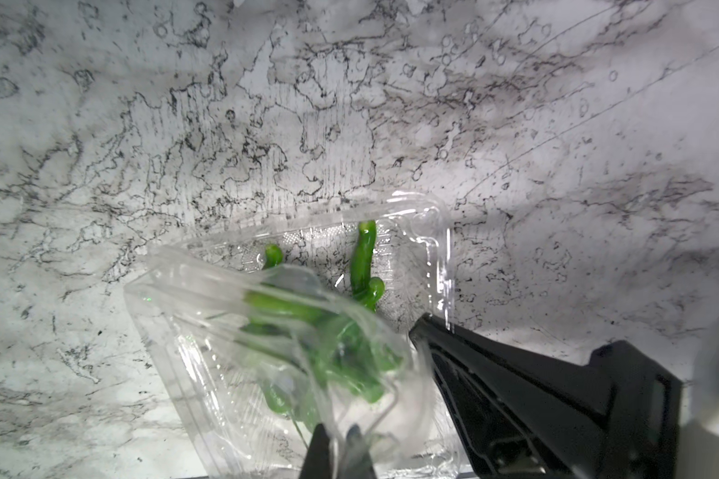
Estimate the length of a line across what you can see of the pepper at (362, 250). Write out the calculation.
Actual size: about 4.4 cm
Endpoints: (356, 294), (367, 220)
Apparent size = sqrt((367 - 356)^2 + (294 - 220)^2) = 75 px
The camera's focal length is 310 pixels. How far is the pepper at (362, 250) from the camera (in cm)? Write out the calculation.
Depth = focal length * actual size / apparent size = 310 * 4.4 / 75 = 18.2 cm
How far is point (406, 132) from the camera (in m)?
0.178
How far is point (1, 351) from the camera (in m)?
0.190
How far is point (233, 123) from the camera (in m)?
0.166
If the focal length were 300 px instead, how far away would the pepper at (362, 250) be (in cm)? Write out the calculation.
Depth = focal length * actual size / apparent size = 300 * 4.4 / 75 = 17.6 cm
